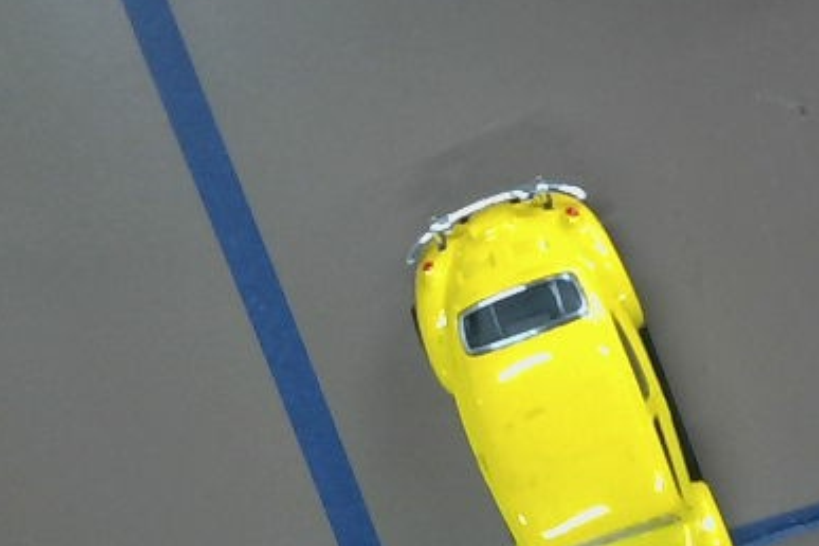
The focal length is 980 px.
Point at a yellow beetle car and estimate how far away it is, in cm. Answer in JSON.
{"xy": [530, 318], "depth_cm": 19.6}
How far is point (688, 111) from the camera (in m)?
0.22
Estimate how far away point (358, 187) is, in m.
0.23
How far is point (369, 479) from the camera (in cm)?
23.8
